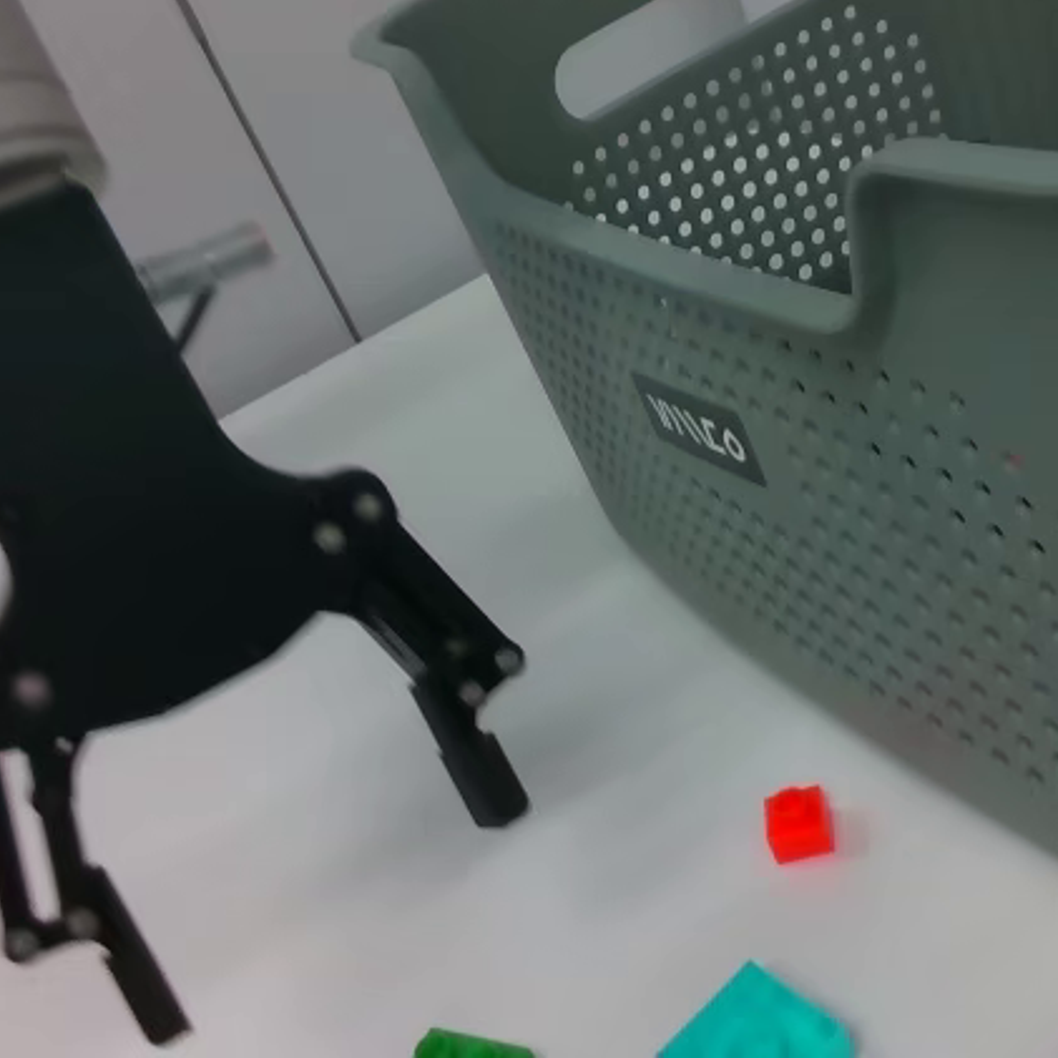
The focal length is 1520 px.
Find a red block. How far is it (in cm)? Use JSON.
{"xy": [802, 823], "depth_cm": 38.9}
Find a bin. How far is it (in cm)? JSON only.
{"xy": [1031, 483], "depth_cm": 26.8}
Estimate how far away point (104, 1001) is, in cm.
44.2
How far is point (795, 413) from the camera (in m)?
0.325
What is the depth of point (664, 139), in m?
0.535
